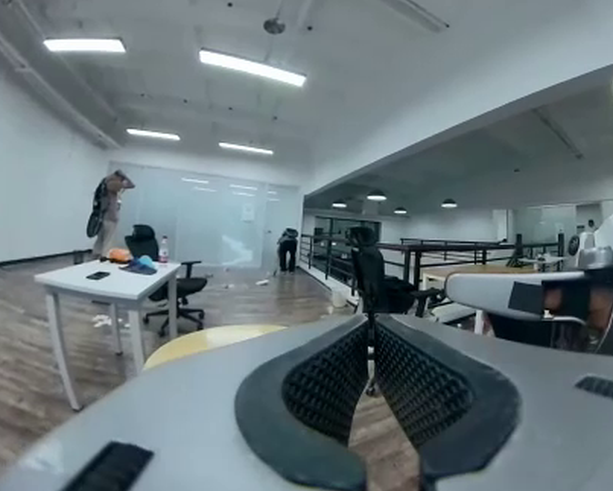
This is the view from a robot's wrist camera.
Assess if the spot at pixel 384,136 is at a larger distance from the camera than the spot at pixel 528,190.
Answer: No.
At what distance from the camera does the spot at pixel 423,292 appear, in feet?
Answer: Approximately 4.8 ft.
What is the distance between the camera and the spot at pixel 452,221, in feet?
Answer: The spot at pixel 452,221 sits about 19.3 ft away.
